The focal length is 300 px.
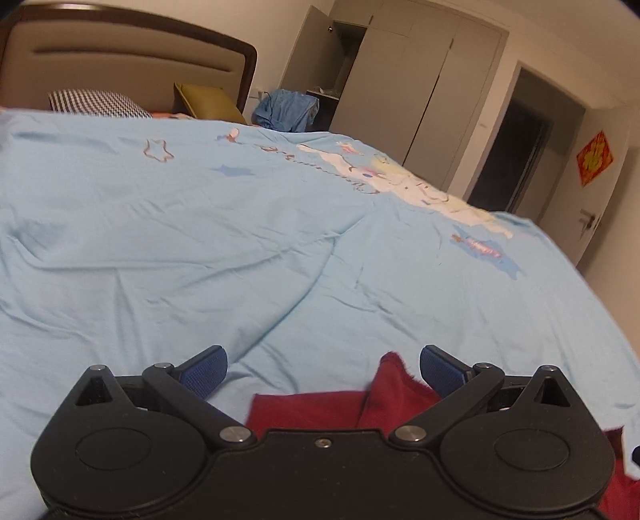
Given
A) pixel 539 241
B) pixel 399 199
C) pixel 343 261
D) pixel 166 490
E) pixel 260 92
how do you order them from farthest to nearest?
pixel 260 92 > pixel 539 241 > pixel 399 199 > pixel 343 261 > pixel 166 490

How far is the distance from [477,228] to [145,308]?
1.055 meters

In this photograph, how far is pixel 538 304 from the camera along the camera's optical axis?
21.28 inches

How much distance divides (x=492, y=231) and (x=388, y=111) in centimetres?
205.0

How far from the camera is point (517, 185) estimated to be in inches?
139.14

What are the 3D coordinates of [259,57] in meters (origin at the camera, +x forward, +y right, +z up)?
(1.970, -0.549, 1.821)

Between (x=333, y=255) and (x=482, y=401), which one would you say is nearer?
(x=482, y=401)

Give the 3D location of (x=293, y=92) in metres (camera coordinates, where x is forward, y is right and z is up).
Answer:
(2.380, -0.284, 1.688)

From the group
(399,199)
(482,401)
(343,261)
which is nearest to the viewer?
(482,401)

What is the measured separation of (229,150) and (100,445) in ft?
2.675

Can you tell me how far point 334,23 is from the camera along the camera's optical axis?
236.6cm

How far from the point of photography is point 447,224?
837 millimetres

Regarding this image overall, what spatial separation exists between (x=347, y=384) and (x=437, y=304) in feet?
0.746

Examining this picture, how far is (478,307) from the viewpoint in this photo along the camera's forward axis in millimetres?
442

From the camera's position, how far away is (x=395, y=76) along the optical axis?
2353 mm

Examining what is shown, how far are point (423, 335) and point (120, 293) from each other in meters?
0.314

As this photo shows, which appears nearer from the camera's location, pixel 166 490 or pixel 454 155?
pixel 166 490

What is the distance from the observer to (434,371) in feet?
0.397

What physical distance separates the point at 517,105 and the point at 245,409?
4464mm

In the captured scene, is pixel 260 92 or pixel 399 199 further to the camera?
pixel 260 92

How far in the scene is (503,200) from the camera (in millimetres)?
3704

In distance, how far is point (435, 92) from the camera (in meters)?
2.285

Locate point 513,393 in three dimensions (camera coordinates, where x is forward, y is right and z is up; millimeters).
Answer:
(79, 62, -39)
